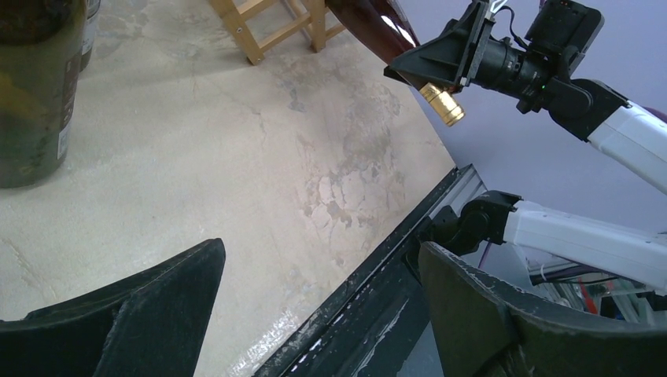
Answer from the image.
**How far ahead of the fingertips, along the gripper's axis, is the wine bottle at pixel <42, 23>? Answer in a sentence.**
Projected onto the approach axis, the distance from the fingertips to the wine bottle at pixel <42, 23> comes to 8.4 centimetres.

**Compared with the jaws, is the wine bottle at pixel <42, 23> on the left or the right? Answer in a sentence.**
The side of the gripper that the wine bottle at pixel <42, 23> is on is the left.

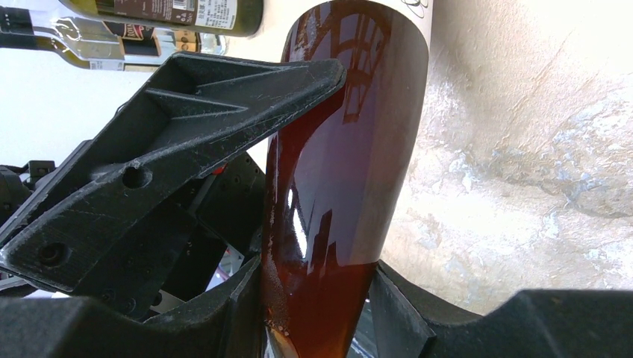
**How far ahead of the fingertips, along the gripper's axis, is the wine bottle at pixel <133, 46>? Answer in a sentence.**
Projected onto the approach axis, the distance from the fingertips to the wine bottle at pixel <133, 46> comes to 36.9 centimetres.

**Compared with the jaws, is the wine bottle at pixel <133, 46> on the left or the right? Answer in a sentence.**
The side of the gripper that the wine bottle at pixel <133, 46> is on is the left.

